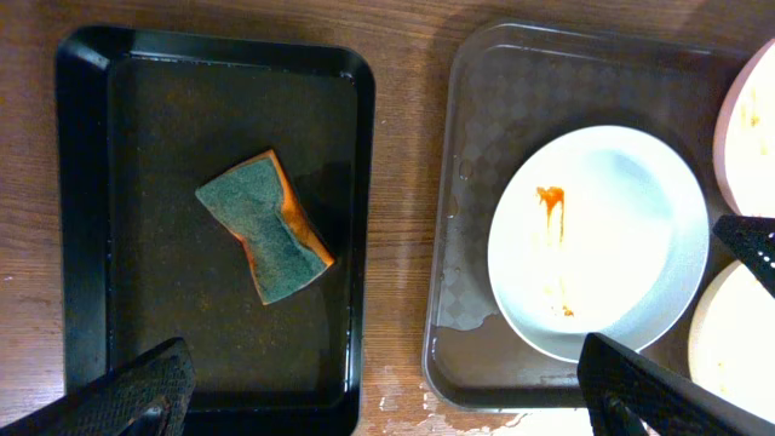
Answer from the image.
**Question:** Within the frame, could more equal-width items be lined up side by side to the left of the sponge than to its right?
**Answer:** No.

**Question:** For someone facing the lens head-on, which arm, right or left, would have to reach across their body to touch the smeared plate @ column 596, row 264?
**Answer:** Right.

